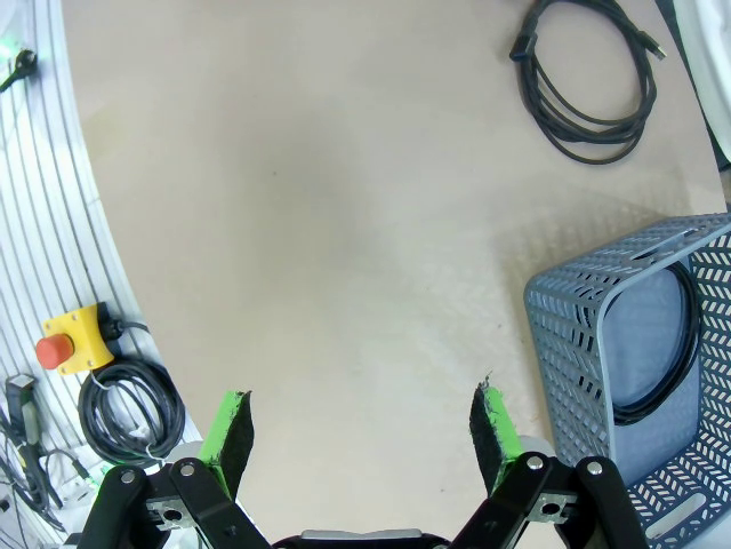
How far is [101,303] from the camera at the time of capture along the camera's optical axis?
0.444 meters

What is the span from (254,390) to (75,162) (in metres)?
0.382

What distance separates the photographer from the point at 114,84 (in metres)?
0.284

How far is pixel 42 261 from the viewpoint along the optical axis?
436 mm

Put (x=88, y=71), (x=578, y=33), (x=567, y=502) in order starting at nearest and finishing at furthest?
1. (x=567, y=502)
2. (x=88, y=71)
3. (x=578, y=33)

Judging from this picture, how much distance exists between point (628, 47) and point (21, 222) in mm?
767

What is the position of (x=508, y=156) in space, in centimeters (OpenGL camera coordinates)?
(11.8, 10.4, -31.2)

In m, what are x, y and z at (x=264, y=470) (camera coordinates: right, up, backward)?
(-0.090, -0.168, -0.338)

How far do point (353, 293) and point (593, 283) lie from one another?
17.6 centimetres

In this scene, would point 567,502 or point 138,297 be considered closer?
point 567,502

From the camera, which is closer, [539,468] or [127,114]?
[539,468]

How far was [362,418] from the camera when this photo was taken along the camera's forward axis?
33.5cm

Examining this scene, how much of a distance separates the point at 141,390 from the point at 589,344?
0.484m

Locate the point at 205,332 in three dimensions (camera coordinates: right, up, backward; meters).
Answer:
(-0.130, -0.040, -0.318)

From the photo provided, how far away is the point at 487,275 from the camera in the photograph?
1.063 feet

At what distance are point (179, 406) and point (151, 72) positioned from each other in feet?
1.205

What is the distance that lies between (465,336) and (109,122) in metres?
0.356

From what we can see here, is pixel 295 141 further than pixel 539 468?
Yes

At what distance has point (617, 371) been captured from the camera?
1.116 feet

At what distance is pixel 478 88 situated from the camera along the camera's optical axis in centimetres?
30.3

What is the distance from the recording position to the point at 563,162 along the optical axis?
12.42 inches

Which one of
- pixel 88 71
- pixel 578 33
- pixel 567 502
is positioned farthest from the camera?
pixel 578 33

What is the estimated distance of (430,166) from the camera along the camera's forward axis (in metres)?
0.310
